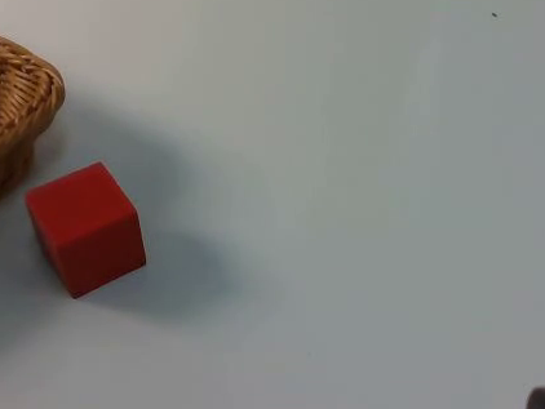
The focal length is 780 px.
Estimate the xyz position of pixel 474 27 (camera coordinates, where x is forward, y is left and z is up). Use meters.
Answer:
(0.657, -0.167, 0.146)

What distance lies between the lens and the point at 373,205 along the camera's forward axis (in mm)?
521

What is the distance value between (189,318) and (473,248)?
7.23 inches

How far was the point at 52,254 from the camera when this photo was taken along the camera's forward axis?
17.77 inches

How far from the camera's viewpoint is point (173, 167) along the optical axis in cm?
54.6

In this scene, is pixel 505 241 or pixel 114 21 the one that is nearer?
pixel 505 241

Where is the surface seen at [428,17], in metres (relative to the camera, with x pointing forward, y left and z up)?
(0.669, -0.131, 0.158)

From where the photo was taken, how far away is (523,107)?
0.589 metres

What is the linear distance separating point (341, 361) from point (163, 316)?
107 millimetres

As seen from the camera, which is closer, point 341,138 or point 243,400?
point 243,400

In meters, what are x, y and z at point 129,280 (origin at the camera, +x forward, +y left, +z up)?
(0.479, 0.087, -0.046)

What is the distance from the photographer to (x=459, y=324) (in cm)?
45.6

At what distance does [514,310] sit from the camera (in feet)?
1.520

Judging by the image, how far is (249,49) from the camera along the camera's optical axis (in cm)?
63.8

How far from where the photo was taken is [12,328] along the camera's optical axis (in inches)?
17.94

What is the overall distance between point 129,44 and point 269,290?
0.271 metres

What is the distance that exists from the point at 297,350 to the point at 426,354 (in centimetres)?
7.3

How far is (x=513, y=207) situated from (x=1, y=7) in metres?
0.448

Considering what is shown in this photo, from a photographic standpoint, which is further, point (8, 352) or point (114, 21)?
point (114, 21)

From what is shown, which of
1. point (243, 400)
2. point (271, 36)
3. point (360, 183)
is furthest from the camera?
point (271, 36)

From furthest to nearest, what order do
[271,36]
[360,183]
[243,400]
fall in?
[271,36] → [360,183] → [243,400]

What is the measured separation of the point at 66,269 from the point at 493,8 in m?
0.432

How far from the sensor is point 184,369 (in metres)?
0.436
